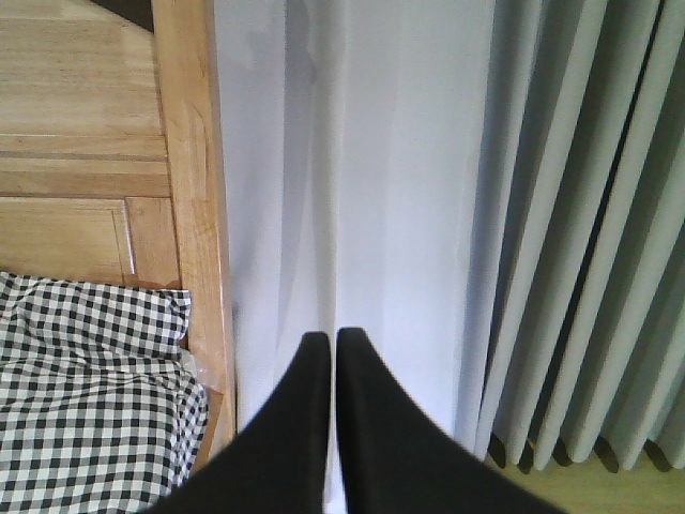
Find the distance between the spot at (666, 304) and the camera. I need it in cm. 109.1 cm or so.
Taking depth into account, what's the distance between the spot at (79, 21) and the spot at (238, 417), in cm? About 67.3 cm apart.
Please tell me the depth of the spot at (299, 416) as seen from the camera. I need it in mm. About 83 mm from the camera.
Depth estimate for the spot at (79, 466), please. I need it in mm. That's 586 mm.
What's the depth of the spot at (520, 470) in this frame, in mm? About 1264 mm from the camera.
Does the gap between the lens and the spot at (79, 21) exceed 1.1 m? no
